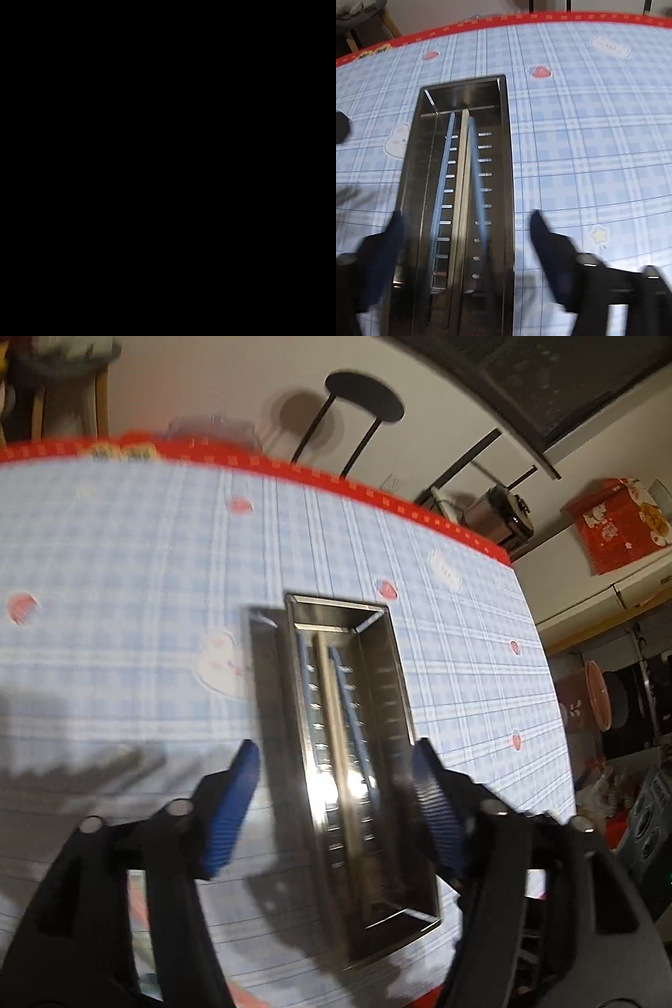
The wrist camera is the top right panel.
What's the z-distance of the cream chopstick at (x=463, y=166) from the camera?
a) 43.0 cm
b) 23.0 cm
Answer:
b
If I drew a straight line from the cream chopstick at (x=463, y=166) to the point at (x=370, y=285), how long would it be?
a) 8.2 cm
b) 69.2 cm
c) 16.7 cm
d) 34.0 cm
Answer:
c
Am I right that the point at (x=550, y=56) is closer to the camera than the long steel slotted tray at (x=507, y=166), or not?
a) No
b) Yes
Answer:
a
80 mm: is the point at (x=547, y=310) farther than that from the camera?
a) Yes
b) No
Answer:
a
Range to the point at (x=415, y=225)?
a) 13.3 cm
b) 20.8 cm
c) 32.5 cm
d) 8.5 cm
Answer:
b
